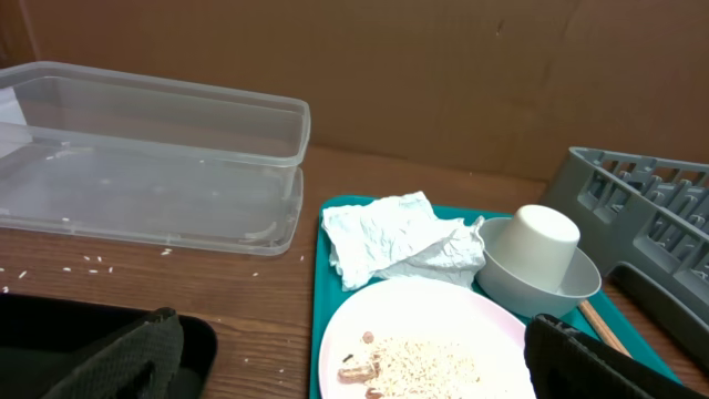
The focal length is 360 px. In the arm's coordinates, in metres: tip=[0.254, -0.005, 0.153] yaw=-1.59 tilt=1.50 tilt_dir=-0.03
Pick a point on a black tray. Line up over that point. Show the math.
Black tray: at (50, 327)
Where the gripper would land: below the picture
Offset right in the picture ≈ -0.170 m
Offset up in the picture ≈ 0.088 m
Picture right, in the arm's axes = (cos(yaw), sin(yaw)) = (cos(-1.59), sin(-1.59)) = (-0.019, -1.000)
Picture up, in the arm's axes = (-sin(yaw), cos(yaw)) = (1.000, -0.019)
Move = offset right × picture right + offset up × picture up = -0.170 × (-0.019, -1.000) + 0.088 × (1.000, -0.019) = (0.091, 0.168) m
Target = tip + move = (0.254, -0.005) + (0.091, 0.168) = (0.345, 0.163) m
Length of the move = √(0.091² + 0.168²) = 0.191 m
Lined up already (within 0.02 m)? 0.191 ≥ 0.02, so no
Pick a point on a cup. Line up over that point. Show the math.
Cup: at (533, 248)
Where the gripper would land: below the picture
Offset right in the picture ≈ 0.180 m
Offset up in the picture ≈ 0.192 m
Picture right, in the arm's axes = (cos(yaw), sin(yaw)) = (cos(-1.59), sin(-1.59)) = (-0.019, -1.000)
Picture up, in the arm's axes = (-sin(yaw), cos(yaw)) = (1.000, -0.019)
Move = offset right × picture right + offset up × picture up = 0.180 × (-0.019, -1.000) + 0.192 × (1.000, -0.019) = (0.189, -0.184) m
Target = tip + move = (0.254, -0.005) + (0.189, -0.184) = (0.443, -0.189) m
Length of the move = √(0.189² + (-0.184)²) = 0.264 m
Lined up already (within 0.02 m)? 0.264 ≥ 0.02, so no
